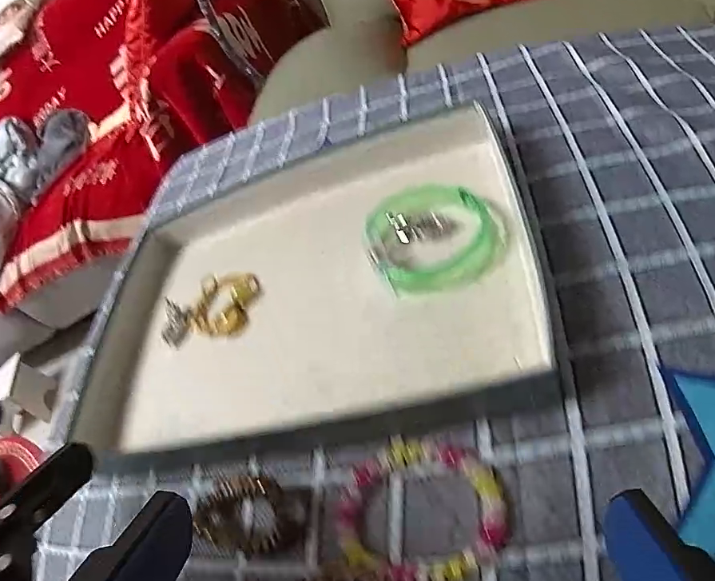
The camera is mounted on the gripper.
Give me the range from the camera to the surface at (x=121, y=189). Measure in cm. 101 cm.
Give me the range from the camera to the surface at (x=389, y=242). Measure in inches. Somewhere near 12 in.
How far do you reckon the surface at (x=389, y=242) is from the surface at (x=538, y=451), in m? 0.15 m or so.
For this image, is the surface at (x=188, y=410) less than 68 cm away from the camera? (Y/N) Y.
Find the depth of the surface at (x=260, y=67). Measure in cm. About 106 cm from the camera.
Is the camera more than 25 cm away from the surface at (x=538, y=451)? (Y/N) N.
